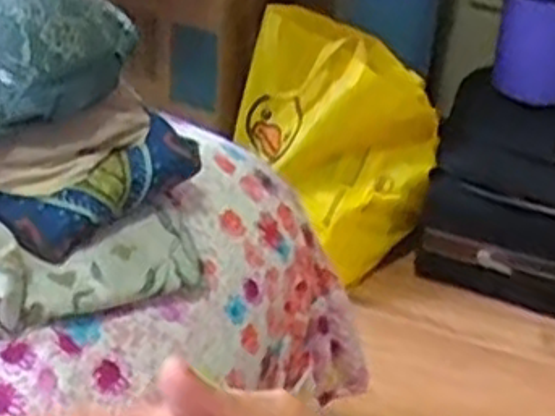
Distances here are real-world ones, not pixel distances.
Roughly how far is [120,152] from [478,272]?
2.869ft

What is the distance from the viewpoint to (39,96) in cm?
65.8

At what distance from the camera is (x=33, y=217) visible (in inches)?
27.08

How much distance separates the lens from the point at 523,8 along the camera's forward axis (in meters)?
1.482

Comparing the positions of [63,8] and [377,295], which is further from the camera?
[377,295]

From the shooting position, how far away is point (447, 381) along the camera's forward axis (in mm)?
1332

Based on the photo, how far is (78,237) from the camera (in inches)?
27.40

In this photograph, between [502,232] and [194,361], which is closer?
[194,361]

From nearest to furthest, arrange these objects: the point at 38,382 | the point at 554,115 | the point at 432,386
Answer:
the point at 38,382 < the point at 432,386 < the point at 554,115

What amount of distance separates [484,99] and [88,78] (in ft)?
3.253

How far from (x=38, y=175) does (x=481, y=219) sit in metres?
0.889

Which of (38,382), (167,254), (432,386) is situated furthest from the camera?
(432,386)

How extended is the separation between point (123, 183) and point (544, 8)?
95.1 cm

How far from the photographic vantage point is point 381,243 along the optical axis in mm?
1512

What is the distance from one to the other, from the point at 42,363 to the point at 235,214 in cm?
24.8

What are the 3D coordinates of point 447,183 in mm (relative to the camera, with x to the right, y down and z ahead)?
(259, -37, 1451)

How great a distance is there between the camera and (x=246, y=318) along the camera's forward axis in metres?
0.793

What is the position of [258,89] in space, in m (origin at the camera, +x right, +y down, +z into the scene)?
(-0.031, -0.186, 1.506)

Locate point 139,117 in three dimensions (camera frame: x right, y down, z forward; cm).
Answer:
(-10.9, -7.2, 75.8)

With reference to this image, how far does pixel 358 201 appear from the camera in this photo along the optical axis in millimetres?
1462

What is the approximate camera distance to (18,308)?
64.8cm

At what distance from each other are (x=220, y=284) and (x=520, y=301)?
80.5 centimetres

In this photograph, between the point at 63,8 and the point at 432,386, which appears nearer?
the point at 63,8
